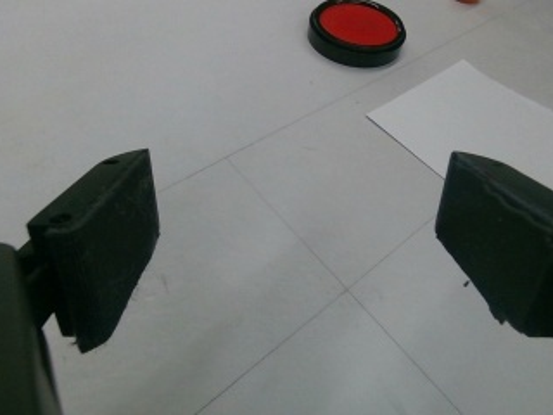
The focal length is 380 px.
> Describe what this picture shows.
Two dark gripper jaws are open above a pale surface marked with thin lines, with a red round object in a black rim and a sheet of white paper beyond them.
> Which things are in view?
Gripper jaws, a red-and-black round object, white paper, part of a red object, a lined pale surface
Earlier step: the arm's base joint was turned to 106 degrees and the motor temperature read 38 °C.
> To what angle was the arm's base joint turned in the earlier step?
106 degrees
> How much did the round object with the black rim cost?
Can't tell from the photo
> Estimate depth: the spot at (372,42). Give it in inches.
~10.0 inches.
